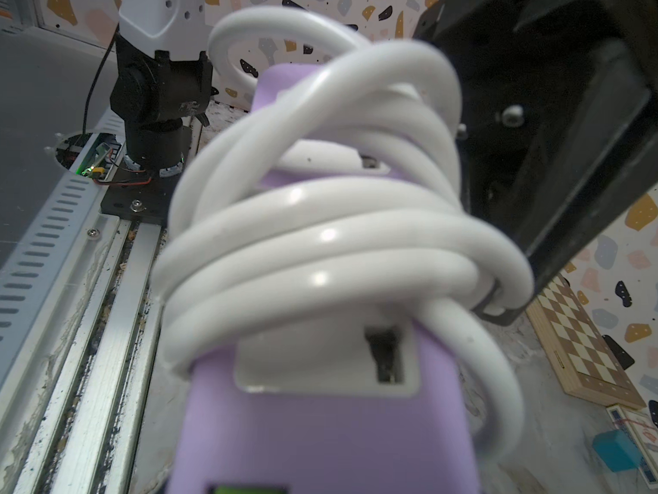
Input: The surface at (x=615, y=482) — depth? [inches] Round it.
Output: around 14 in
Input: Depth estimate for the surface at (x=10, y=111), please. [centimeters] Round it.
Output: around 34 cm
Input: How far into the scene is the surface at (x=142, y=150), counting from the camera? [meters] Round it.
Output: around 0.34 m
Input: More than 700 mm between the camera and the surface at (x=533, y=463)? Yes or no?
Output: no
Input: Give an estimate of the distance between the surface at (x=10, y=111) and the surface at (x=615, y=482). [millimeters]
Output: around 849 mm
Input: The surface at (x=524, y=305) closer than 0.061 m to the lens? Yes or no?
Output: no
